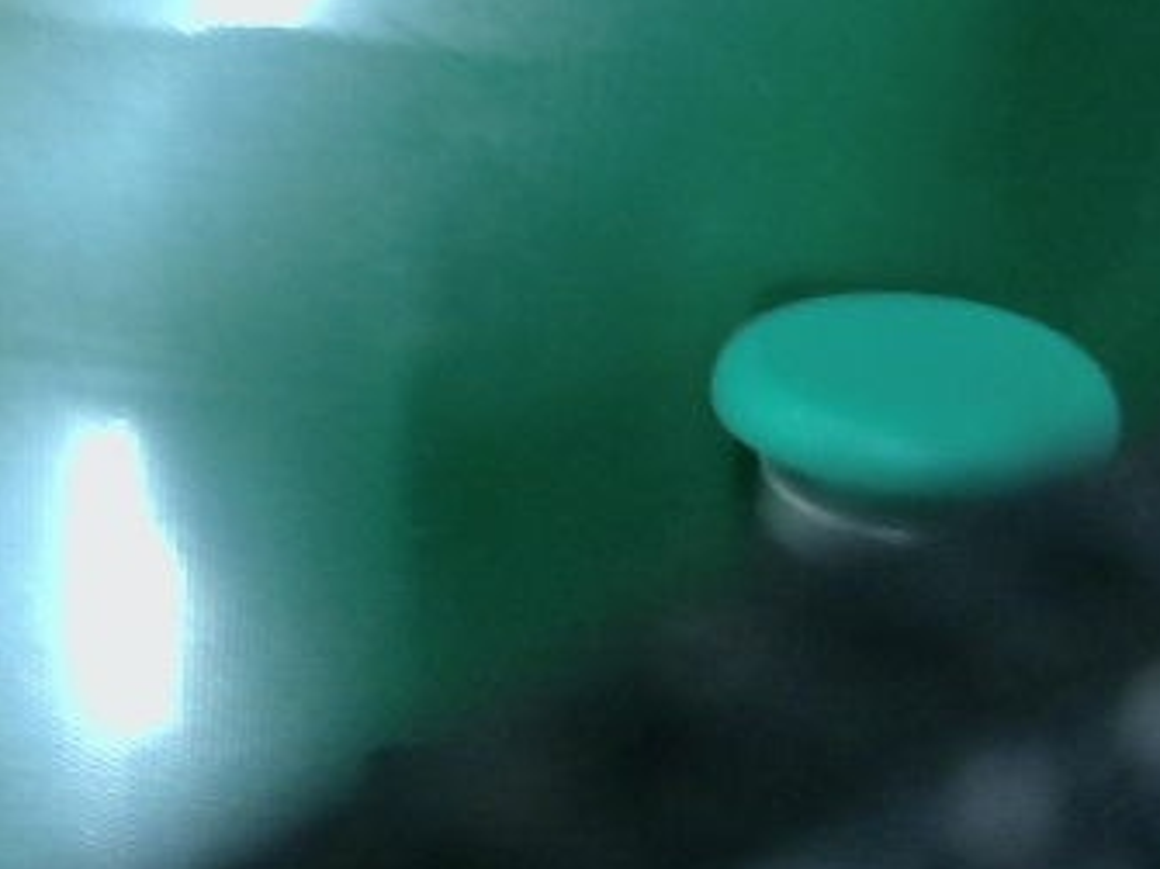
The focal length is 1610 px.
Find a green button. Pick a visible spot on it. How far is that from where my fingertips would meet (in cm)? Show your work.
Where the fingertips would meet: pixel (740, 821), depth: about 16.0 cm
Green button: pixel (877, 392), depth: about 16.4 cm
Ahead = object depth - fingertip depth = 16.4 - 16.0 = 0.4 cm
Right of the fingertips: about 1.4 cm
Down from the fingertips: about -4.2 cm
Distance = sqrt(ahead^2 + right^2 + down^2) = sqrt(0.4^2 + 1.4^2 + (-4.2)^2) = 4.4 cm
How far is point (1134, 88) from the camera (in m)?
0.16
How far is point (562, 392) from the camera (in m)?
0.17
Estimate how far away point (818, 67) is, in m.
0.17
